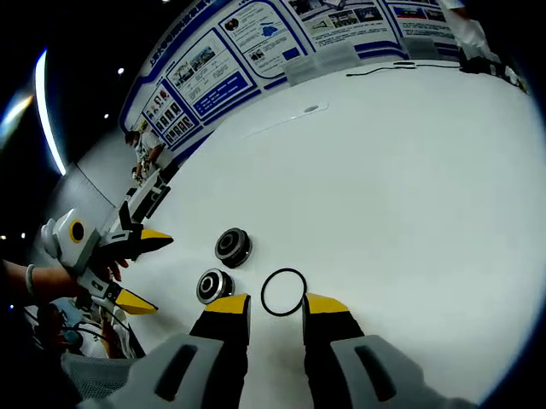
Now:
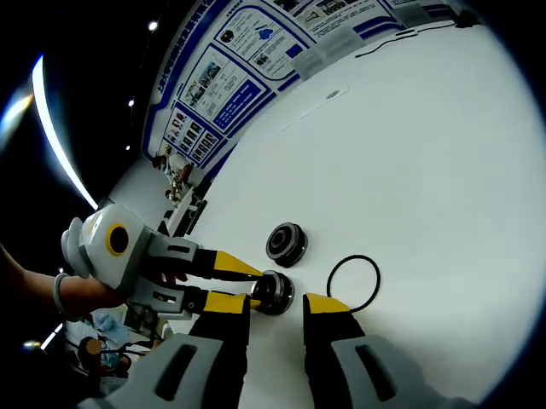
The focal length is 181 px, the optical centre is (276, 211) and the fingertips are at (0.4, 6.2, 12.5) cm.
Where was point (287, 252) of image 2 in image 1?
[233, 255]
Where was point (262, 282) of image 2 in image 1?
[207, 278]
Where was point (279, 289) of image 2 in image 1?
[221, 286]
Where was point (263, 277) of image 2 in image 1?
[208, 274]
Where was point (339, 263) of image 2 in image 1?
[273, 273]
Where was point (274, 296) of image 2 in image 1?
[216, 292]
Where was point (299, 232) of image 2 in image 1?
[245, 238]
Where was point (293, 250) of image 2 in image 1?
[237, 253]
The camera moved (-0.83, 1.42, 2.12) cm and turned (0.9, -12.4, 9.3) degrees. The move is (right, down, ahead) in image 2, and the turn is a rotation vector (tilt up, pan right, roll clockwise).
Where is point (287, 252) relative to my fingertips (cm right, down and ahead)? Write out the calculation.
Match in image 1: (233, 255)
Lens distortion: small
Corrected for the turn = (233, 255) rotated by (-0.9, 12.4, -9.3) degrees = (280, 260)
Disparity in y = 260 - 252 = 8 px, too small to triangulate
Depth by eye ≈ 16.4 cm
Right of the camera ≈ 1.1 cm
Down from the camera ≈ 3.9 cm
From the fingertips = (right, down, depth) - fingertips = (1.1, 3.9, 16.4) - (0.4, 6.2, 12.5) = (0.7, -2.3, 3.9) cm
Between the fingers? no
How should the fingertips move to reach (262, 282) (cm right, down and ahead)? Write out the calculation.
Match in image 1: (207, 278)
Lens distortion: small
Corrected for the turn = (207, 278) rotated by (-0.9, 12.4, -9.3) degrees = (260, 285)
Disparity in y = 285 - 282 = 3 px, too small to triangulate
Depth by eye ≈ 15.7 cm
Right of the camera ≈ -1.3 cm
Down from the camera ≈ 6.6 cm
From the fingertips = (right, down, depth) - fingertips = (-1.3, 6.6, 15.7) - (0.4, 6.2, 12.5) = (-1.7, 0.4, 3.2) cm
Between the fingers? no
